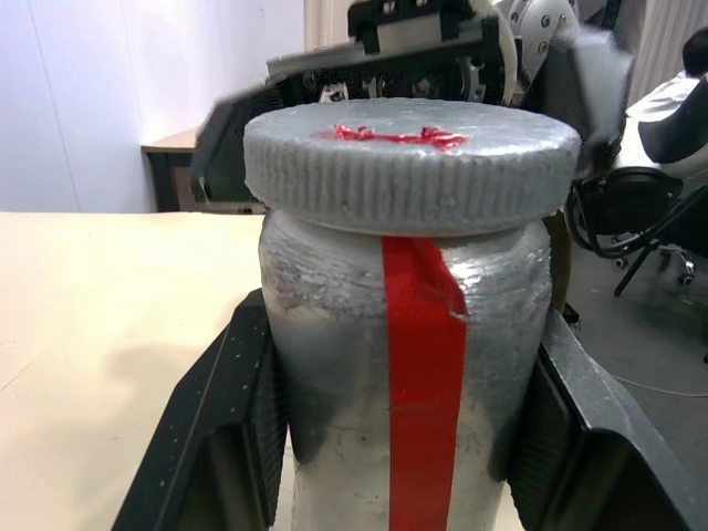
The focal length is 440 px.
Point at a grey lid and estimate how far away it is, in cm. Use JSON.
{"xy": [505, 177], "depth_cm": 5.4}
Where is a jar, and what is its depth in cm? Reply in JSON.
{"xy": [352, 194], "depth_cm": 5.4}
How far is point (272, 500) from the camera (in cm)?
7.1
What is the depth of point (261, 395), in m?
0.06
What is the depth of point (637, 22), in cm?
21.2
